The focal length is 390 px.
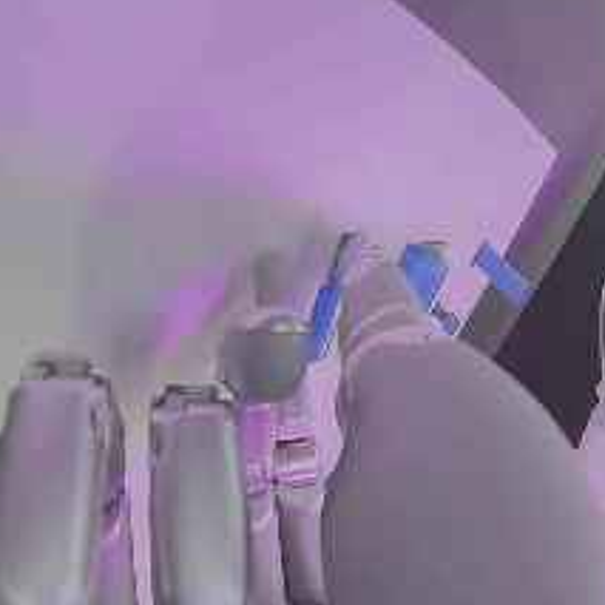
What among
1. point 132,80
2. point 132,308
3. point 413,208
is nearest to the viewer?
point 132,80

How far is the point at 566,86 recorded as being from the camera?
9.15 inches

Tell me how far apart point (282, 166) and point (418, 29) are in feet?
0.20

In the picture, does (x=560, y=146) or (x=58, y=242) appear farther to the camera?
(x=560, y=146)

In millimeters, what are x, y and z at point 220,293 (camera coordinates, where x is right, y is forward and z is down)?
(-27, 125, -2)

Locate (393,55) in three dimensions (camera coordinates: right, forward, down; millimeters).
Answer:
(28, 118, -67)

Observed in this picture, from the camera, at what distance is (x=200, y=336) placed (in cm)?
12.9

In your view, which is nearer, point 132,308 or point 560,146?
point 132,308

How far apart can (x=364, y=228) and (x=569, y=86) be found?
225 mm

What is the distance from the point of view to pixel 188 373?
0.13 metres

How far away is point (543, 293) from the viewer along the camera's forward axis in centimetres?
66.2

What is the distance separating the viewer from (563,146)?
299 mm

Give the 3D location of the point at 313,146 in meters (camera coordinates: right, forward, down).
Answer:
(0.003, 0.118, -0.039)

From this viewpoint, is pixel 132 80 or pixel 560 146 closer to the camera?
pixel 132 80

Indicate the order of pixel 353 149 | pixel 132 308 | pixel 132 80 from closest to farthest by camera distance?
1. pixel 132 80
2. pixel 132 308
3. pixel 353 149

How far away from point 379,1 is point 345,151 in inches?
1.62

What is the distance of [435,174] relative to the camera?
174 millimetres

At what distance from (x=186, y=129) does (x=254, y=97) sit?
0.063ft

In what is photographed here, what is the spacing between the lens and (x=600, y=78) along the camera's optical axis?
0.916 ft

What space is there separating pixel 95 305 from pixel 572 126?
0.38 meters

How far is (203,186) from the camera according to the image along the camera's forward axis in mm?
101

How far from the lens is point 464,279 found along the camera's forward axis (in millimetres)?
280
